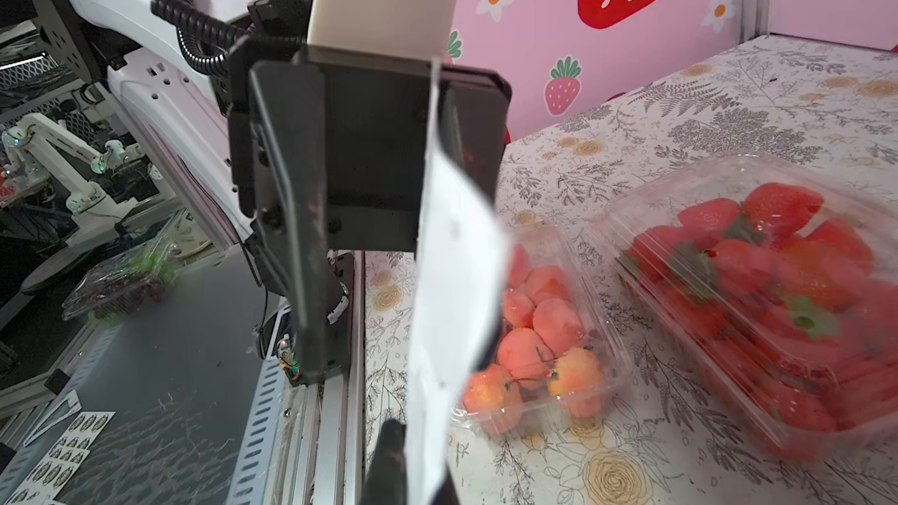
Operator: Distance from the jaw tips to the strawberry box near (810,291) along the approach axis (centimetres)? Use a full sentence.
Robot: The axial distance from the jaws to the strawberry box near (810,291) is 14.1 centimetres.
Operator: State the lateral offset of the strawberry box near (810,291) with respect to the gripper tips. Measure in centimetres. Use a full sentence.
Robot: To line the gripper up with the strawberry box near (810,291), it needs to move 25.1 centimetres right.
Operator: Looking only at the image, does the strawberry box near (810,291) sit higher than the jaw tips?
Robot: Yes.
